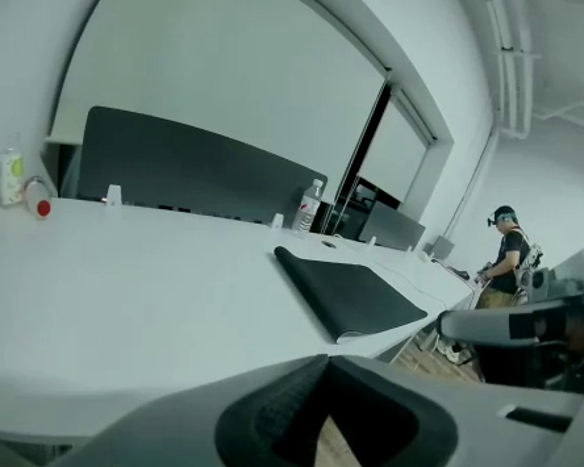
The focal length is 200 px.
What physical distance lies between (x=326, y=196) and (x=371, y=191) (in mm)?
507

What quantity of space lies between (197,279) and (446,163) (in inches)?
75.22

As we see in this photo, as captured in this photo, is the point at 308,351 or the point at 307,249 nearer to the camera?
the point at 308,351

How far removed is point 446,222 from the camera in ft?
6.57

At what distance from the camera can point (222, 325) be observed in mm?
259

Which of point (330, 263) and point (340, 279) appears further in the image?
point (330, 263)

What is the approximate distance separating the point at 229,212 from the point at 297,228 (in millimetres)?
250

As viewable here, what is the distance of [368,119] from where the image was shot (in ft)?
3.27

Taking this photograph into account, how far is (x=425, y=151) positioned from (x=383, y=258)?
49.03 inches

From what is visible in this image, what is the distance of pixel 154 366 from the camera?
0.17m

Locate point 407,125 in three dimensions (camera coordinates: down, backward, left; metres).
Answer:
(-0.821, -1.233, -0.799)

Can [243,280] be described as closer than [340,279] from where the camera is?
Yes

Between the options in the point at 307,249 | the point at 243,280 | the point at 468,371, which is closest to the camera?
the point at 243,280

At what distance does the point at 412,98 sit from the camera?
3.503 ft

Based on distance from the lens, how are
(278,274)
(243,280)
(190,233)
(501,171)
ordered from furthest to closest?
(501,171) → (190,233) → (278,274) → (243,280)

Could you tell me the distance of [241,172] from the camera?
2.062ft

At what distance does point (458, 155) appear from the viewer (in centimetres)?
143.8

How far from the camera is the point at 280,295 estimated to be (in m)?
0.37

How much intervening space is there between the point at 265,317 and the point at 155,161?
0.51 meters

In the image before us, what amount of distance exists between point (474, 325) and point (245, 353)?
25.1 centimetres

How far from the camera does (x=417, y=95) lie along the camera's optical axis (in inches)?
39.85

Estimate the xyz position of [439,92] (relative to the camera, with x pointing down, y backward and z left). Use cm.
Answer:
(-97.0, -95.9, -90.4)

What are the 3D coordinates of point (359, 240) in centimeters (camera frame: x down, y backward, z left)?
(3.2, -107.7, -38.0)
